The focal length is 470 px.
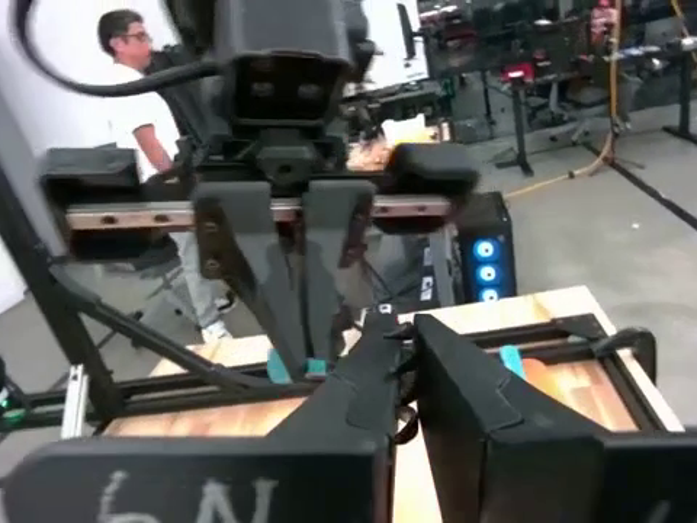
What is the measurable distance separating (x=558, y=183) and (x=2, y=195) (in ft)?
12.396

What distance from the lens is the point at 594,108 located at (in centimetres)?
412.2

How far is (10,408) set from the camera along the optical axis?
2.738 ft

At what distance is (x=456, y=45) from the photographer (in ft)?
12.712

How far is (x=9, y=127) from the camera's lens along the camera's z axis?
155.08 inches

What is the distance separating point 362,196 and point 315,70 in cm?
5.3

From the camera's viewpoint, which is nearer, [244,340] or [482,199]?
[244,340]

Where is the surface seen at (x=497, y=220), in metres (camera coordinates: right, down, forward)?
(0.655, -0.182, 2.050)

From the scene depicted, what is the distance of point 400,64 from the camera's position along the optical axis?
3.280 meters

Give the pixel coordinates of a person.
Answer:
(125, 35)

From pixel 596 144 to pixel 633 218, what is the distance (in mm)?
1667

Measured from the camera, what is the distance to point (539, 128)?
4661 mm

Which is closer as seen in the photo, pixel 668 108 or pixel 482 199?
pixel 482 199

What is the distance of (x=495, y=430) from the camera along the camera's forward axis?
60mm

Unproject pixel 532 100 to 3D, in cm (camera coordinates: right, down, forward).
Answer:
(183.9, -160.5, 462.5)

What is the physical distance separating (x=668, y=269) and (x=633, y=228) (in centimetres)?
53.5

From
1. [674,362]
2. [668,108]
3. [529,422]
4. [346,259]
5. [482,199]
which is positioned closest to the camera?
[529,422]

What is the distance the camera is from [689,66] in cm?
359.0
